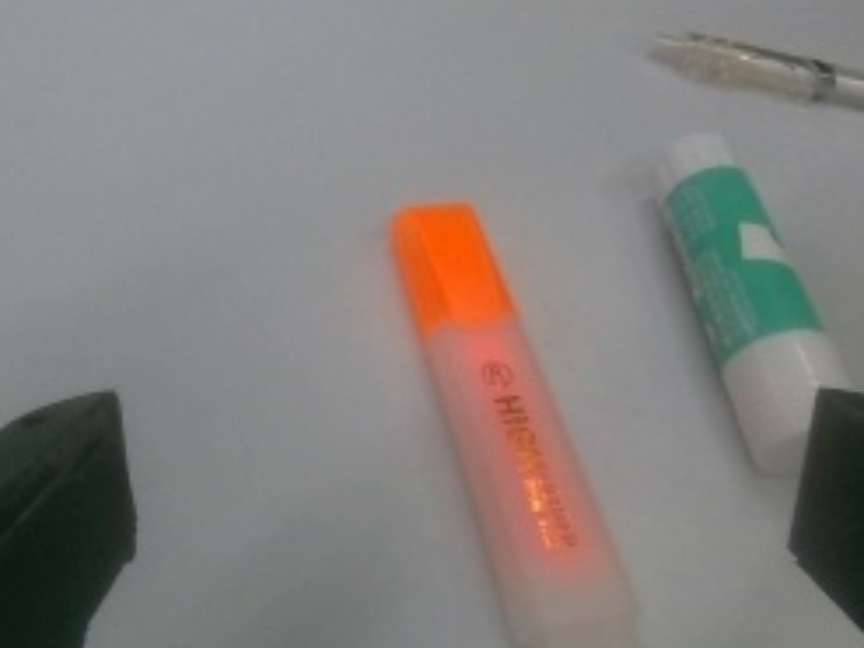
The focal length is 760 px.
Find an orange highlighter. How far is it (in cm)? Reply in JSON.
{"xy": [550, 548], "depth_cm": 15.2}
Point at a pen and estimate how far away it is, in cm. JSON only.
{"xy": [715, 61], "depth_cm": 26.9}
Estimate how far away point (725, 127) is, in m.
0.258
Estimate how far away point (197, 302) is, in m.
0.193
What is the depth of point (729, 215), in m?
0.198
